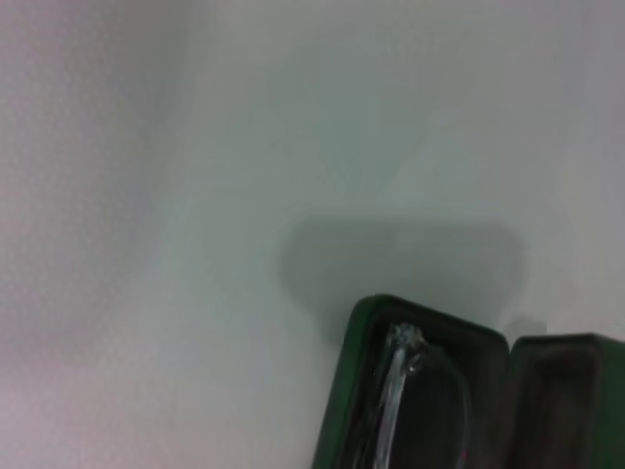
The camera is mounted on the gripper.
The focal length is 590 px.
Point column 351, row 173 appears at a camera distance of 25 centimetres.
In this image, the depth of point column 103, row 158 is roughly 21 centimetres.
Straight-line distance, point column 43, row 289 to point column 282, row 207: 9 centimetres.
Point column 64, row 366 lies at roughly 20 centimetres from the camera.
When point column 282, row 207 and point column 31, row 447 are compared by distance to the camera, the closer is point column 31, row 447.
